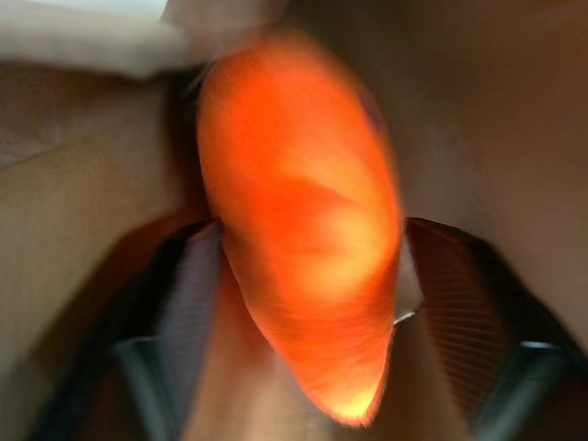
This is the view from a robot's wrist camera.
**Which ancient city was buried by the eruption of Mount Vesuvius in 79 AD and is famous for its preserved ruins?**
Pompeii was buried by that eruption and is famous for its preserved ruins.

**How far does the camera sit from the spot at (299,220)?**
3.3 inches

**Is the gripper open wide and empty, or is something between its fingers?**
Something is between the gripper's fingers.

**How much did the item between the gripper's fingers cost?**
The photo doesn't show a price, so I can't tell what it cost.

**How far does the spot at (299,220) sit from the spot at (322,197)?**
0.3 inches

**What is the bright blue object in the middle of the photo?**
It's bright orange, not blue; I can't tell what it is.

